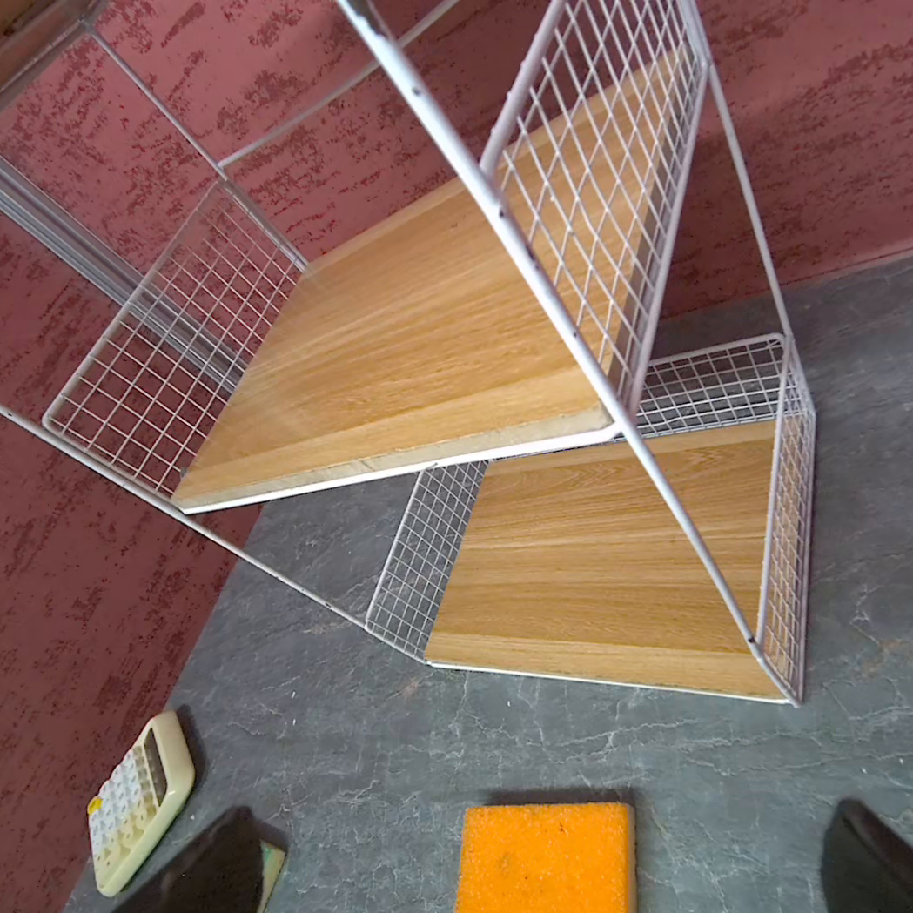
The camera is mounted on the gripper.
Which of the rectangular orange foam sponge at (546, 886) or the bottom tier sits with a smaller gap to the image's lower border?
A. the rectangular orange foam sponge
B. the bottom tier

A.

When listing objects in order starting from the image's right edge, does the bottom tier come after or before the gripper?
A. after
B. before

B.

